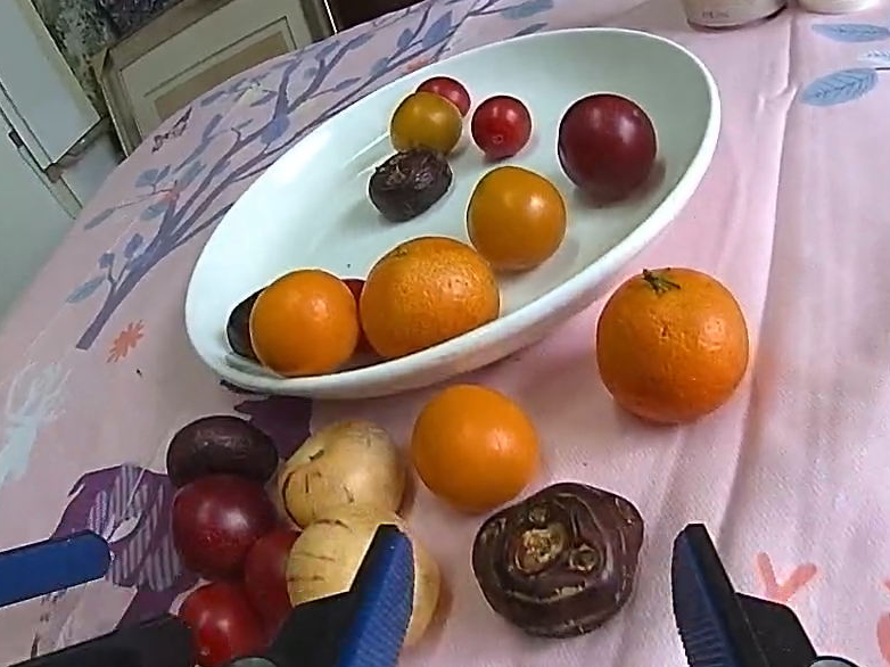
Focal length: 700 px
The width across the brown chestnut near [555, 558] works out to 0.04 metres.
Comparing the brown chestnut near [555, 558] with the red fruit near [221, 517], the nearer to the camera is the brown chestnut.
